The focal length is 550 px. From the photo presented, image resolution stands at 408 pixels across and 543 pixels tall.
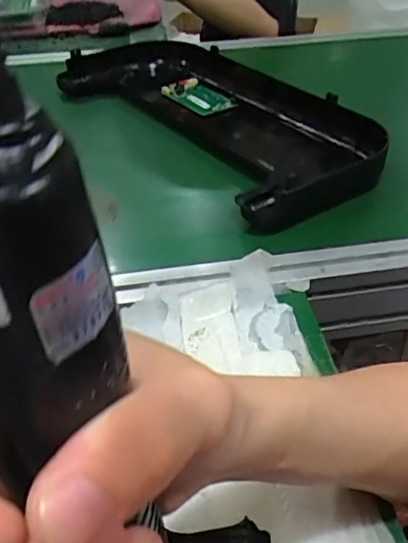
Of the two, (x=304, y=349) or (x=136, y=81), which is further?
(x=136, y=81)

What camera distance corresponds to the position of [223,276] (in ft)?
1.515

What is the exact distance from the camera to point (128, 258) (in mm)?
662

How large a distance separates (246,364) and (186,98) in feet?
1.617

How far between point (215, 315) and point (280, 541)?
182 millimetres

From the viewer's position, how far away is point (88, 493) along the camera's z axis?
4.27 inches

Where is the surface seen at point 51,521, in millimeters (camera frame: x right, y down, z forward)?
(-30, 49, 106)

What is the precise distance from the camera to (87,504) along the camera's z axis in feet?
0.354

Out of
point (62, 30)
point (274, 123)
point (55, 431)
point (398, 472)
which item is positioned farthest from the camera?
point (62, 30)

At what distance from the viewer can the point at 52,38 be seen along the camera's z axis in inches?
39.68

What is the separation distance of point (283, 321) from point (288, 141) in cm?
31.5

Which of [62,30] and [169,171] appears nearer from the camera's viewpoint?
[169,171]

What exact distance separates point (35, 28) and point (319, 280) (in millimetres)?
827

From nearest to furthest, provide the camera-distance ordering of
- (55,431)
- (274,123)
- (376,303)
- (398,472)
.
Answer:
(55,431) → (398,472) → (376,303) → (274,123)

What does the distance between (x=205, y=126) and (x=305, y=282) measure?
31.8cm

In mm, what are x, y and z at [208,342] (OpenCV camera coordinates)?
(3, 53, 407)

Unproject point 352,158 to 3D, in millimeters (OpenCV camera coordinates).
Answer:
(170, -129, 629)

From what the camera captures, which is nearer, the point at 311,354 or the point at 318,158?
the point at 311,354

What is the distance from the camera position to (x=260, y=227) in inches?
20.70

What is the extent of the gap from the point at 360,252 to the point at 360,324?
0.070 metres

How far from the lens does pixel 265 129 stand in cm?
71.6

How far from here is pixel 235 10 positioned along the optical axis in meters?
1.037

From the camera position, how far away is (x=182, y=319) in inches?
16.90
